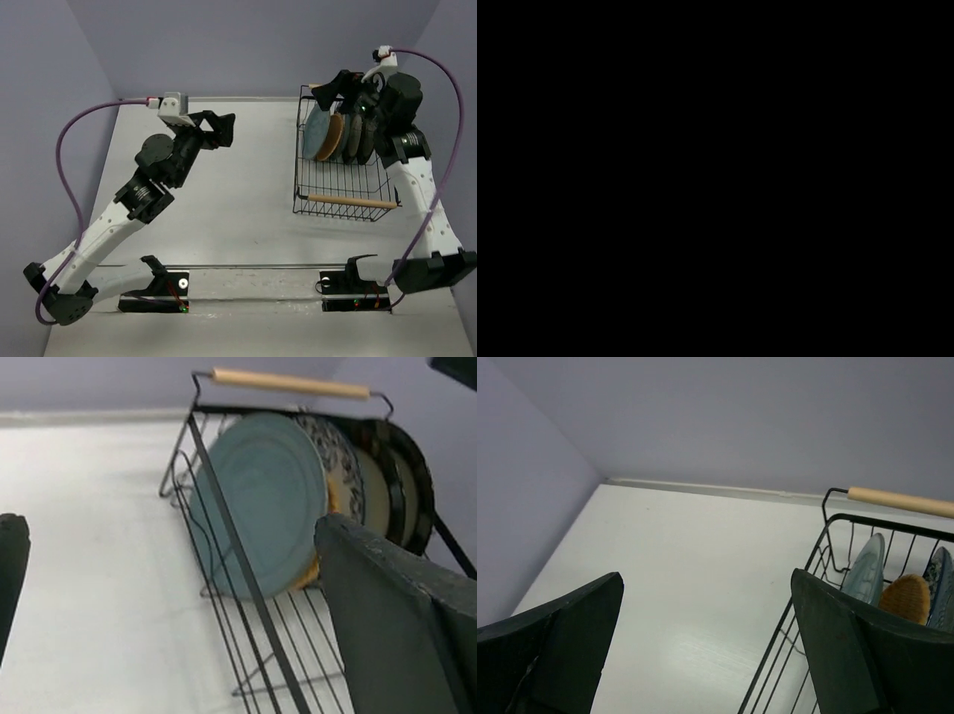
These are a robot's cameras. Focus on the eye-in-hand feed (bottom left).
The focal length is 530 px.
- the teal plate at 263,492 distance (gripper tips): 44.2 cm.
